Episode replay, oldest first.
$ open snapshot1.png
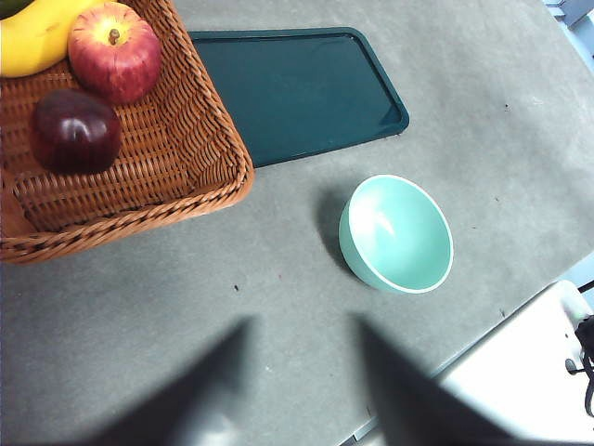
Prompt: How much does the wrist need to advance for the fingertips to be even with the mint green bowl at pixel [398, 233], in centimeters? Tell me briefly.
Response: Around 33.0 cm to go.

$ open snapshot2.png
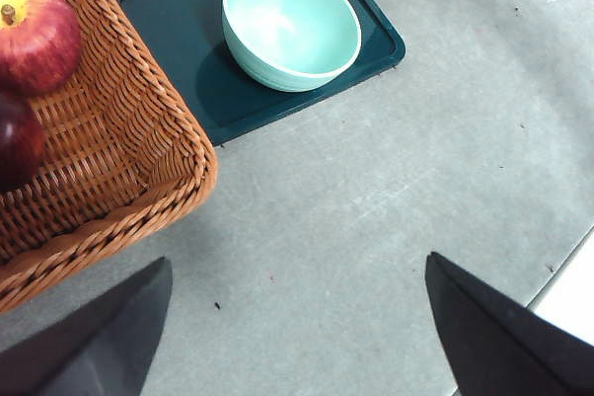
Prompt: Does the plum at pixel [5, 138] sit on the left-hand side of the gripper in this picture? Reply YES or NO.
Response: YES.

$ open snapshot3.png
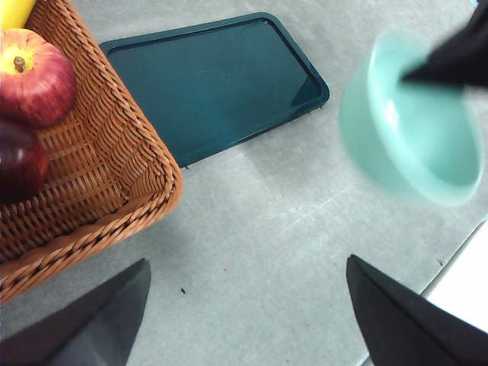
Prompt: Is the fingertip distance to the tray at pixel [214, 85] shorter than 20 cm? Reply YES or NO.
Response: NO.

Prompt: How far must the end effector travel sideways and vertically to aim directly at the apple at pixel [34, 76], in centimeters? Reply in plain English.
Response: 16.0 cm left and 5.5 cm up in the gripper's own frame.

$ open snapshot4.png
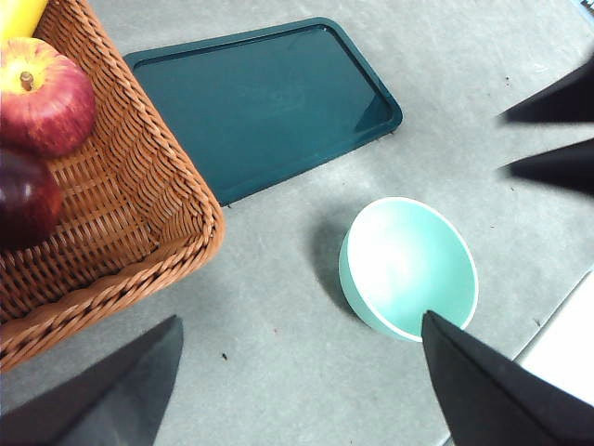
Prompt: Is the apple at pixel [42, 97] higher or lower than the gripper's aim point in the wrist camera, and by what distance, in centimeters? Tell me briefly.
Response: Should be 5.2 cm up.

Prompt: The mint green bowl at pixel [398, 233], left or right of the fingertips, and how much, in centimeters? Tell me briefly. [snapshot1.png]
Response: About 10.3 cm right, I think.

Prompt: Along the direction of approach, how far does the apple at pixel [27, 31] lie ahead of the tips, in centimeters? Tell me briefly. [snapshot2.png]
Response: 16.4 cm more.

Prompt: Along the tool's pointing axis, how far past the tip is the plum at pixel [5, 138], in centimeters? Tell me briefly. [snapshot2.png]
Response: Something like 12.4 cm.

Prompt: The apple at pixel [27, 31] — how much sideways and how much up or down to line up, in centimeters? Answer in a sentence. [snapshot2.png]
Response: 15.9 cm left and 5.0 cm up should do it.

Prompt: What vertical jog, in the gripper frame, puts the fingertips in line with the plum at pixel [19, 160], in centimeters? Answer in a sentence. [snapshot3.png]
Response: It's 0.2 cm up.

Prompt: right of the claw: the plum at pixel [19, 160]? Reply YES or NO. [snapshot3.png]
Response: NO.

